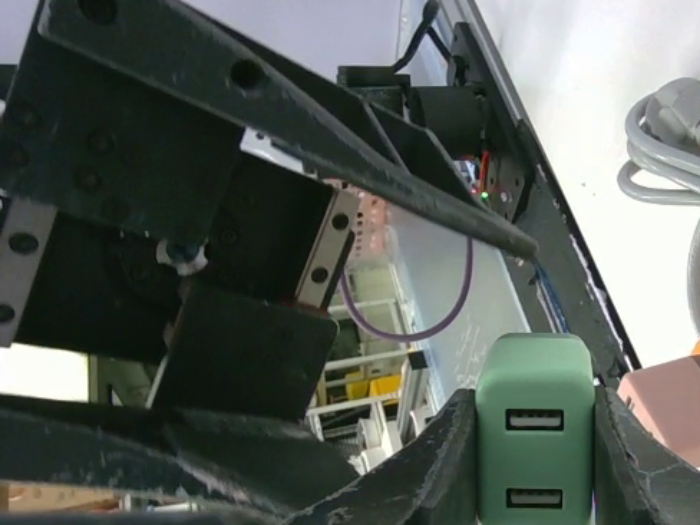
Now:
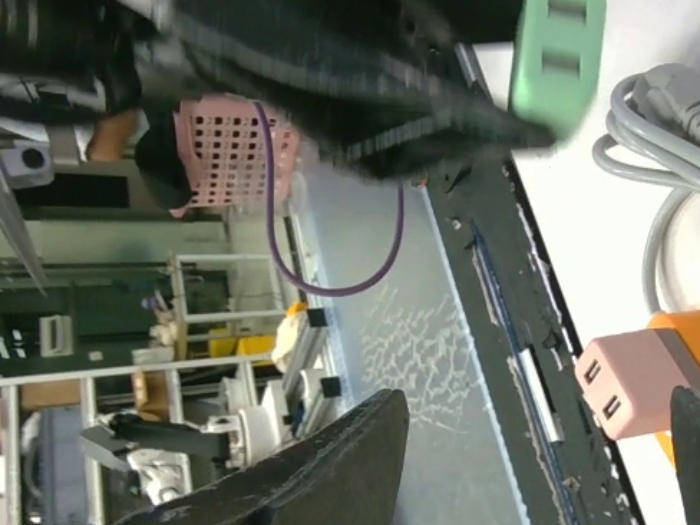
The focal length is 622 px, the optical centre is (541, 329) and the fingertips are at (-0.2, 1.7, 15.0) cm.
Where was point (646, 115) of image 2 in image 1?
[660, 136]
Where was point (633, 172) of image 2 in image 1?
[658, 196]
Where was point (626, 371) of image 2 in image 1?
[659, 404]
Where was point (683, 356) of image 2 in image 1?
out of view
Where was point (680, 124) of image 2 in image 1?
[694, 140]
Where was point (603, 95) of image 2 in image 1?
[620, 123]
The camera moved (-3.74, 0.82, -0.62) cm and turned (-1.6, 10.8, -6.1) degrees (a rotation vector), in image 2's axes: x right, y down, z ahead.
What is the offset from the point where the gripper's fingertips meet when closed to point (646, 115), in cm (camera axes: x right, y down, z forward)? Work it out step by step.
Same point in image 1: (660, 136)
Lens distortion: small
Corrected for the turn = (660, 136) rotated by (1.6, -10.8, 6.1) degrees = (562, 128)
Shift in x = 562 - 646 = -84 px
Pixels from centre = 562 - 541 = 21 px
Depth = (focal length * move right - pixels from centre * move ahead) / shift = (622 * (-3.74) - 21 * (-0.62)) / (-84) = (-2326.28 - (-13.02)) / (-84) = -2313.26 / (-84) = 27.5 cm
Right of the camera = (x - centre x) * depth / focal length = (646 - 541) * 27.5 / 622 = 4.6 cm
Down from the camera = (y - centre y) * depth / focal length = (115 - 329) * 27.5 / 622 = -9.5 cm
From the fingertips = (right, down, depth) - fingertips = (4.6, -9.5, 27.5) - (-0.2, 1.7, 15.0) = (4.8, -11.2, 12.5) cm
Between the fingers? no
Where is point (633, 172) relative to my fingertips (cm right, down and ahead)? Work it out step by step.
Same point in image 1: (658, 196)
Lens distortion: small
Corrected for the turn = (658, 196) rotated by (1.6, -10.8, 6.1) degrees = (554, 187)
Shift in x = 554 - 633 = -79 px
Pixels from centre = 554 - 541 = 13 px
Depth = (focal length * move right - pixels from centre * move ahead) / shift = (622 * (-3.74) - 13 * (-0.62)) / (-79) = (-2326.28 - (-8.06)) / (-79) = -2318.22 / (-79) = 29.3 cm
Right of the camera = (x - centre x) * depth / focal length = (633 - 541) * 29.3 / 622 = 4.3 cm
Down from the camera = (y - centre y) * depth / focal length = (172 - 329) * 29.3 / 622 = -7.4 cm
From the fingertips = (right, down, depth) - fingertips = (4.3, -7.4, 29.3) - (-0.2, 1.7, 15.0) = (4.5, -9.1, 14.3) cm
Between the fingers? no
